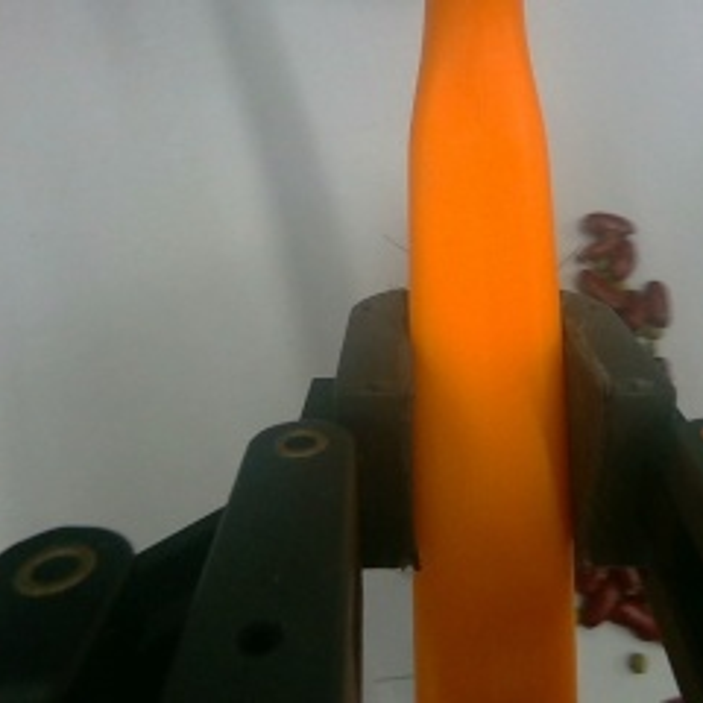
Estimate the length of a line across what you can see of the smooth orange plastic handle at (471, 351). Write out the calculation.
True size ≈ 1.9 cm
Opposite edges: (414, 352), (561, 350)
Size in pixels = √((561 − 414)² + (352 − 350)²) = 147 px
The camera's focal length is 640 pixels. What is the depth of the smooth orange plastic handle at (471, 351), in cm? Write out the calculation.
Depth = focal length × true size / size in pixels = 640 × 1.9 / 147 = 8.3 cm
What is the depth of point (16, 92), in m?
0.201
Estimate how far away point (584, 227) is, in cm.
20.2
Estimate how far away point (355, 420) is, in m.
0.075
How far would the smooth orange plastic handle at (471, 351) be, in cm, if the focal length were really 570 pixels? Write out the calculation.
Depth = focal length × true size / size in pixels = 570 × 1.9 / 147 = 7.4 cm
